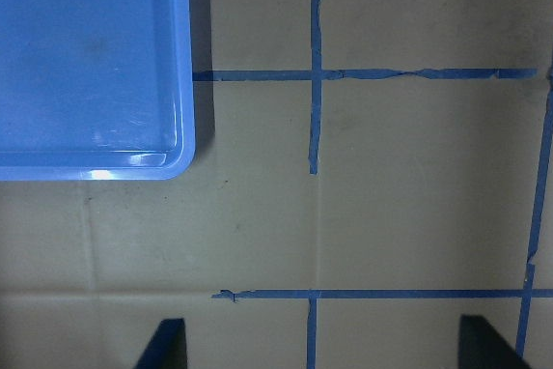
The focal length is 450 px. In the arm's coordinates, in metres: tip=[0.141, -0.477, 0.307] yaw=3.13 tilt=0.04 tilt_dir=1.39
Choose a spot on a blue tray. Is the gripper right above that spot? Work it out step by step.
Blue tray: pixel (84, 70)
Spot straight below the gripper: (300, 174)
Offset right in the picture ~ -0.216 m
Offset up in the picture ~ 0.111 m
Picture right, in the arm's axes = (cos(yaw), sin(yaw)) = (cos(3.13), sin(3.13)) = (-1.000, 0.012)
Picture up, in the arm's axes = (-sin(yaw), cos(yaw)) = (-0.012, -1.000)
Move = offset right * picture right + offset up * picture up = -0.216 * (-1.000, 0.012) + 0.111 * (-0.012, -1.000) = (0.215, -0.114) m
Goal = tip + move = (0.141, -0.477) + (0.215, -0.114) = (0.356, -0.591) m
Distance to move = sqrt(0.215**2 + (-0.114)**2) = 0.243 m
Lined up (within 0.02 m)? 0.243 >= 0.02, so no
